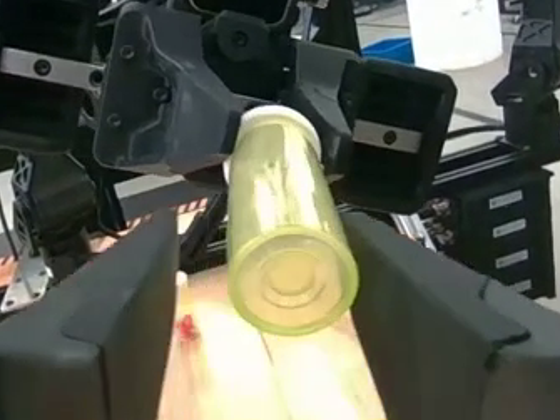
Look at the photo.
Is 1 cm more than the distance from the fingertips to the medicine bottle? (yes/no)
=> no
